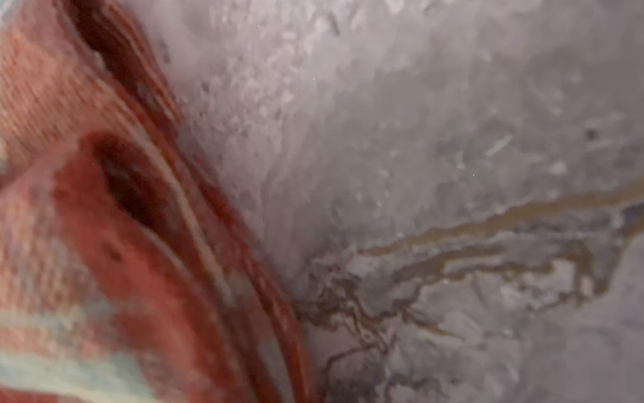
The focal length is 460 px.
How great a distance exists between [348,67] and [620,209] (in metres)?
0.046

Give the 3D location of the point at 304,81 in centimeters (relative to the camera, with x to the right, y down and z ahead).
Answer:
(-0.4, -2.1, 8.7)

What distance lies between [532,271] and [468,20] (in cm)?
3.9

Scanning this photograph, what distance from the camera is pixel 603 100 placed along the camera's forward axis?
0.227ft

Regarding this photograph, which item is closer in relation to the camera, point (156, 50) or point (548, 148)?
point (548, 148)

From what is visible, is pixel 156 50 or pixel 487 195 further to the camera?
pixel 156 50

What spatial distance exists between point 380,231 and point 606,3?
1.82 inches

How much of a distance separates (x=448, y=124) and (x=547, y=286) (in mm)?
29

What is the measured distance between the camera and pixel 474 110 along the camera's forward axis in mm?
76

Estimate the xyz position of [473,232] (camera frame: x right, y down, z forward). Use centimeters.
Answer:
(2.5, 0.5, 8.2)

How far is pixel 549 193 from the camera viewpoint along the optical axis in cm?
7.5

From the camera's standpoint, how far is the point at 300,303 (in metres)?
0.102

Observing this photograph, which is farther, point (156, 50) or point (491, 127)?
point (156, 50)

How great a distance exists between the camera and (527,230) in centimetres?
7.8

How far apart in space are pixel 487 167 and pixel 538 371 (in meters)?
0.034

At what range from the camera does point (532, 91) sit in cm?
7.2

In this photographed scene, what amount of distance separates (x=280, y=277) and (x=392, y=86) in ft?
0.149

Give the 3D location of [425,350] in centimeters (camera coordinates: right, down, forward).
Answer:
(1.9, 2.6, 9.2)

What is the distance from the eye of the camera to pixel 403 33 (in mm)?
77

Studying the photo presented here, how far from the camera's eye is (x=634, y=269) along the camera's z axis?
0.074m

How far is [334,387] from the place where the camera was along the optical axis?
0.340 ft
